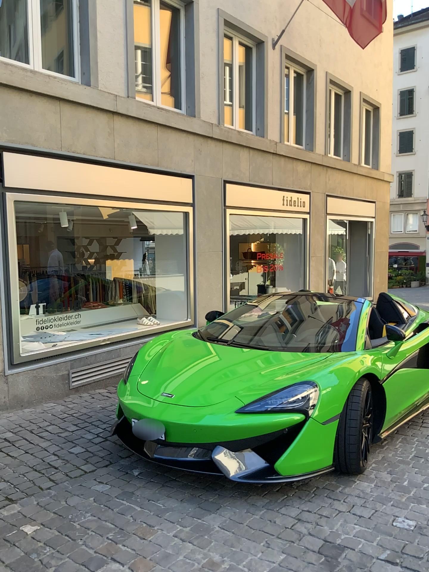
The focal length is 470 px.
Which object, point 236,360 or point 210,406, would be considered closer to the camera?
point 210,406

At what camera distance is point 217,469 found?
2.84m

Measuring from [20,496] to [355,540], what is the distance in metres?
1.96

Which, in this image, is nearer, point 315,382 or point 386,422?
point 315,382

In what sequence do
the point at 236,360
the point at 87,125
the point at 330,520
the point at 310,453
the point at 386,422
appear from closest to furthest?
1. the point at 330,520
2. the point at 310,453
3. the point at 236,360
4. the point at 386,422
5. the point at 87,125

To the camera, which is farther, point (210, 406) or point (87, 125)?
point (87, 125)

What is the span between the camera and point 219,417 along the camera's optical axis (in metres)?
2.82

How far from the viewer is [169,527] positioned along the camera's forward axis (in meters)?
2.51

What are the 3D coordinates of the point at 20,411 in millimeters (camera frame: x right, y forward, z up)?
(-1749, 4289, -1188)

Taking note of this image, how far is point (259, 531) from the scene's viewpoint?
2457 mm

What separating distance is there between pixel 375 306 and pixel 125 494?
2745 millimetres

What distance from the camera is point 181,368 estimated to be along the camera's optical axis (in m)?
3.40

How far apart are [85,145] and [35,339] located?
1984 millimetres

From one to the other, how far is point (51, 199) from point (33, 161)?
38 centimetres

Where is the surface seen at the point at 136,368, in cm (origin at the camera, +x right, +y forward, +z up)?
(-60, 370, -69)

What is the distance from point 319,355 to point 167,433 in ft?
3.97

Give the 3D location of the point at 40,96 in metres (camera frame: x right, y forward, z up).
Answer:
(-1.61, 4.40, 1.70)

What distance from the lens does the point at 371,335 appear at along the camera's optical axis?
4.46 metres

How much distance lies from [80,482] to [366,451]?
203cm

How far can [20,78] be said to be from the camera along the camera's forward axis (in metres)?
4.24

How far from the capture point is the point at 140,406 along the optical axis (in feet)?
10.3

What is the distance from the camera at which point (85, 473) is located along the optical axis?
3.19m

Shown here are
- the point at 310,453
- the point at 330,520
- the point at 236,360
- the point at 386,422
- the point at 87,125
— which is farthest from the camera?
the point at 87,125
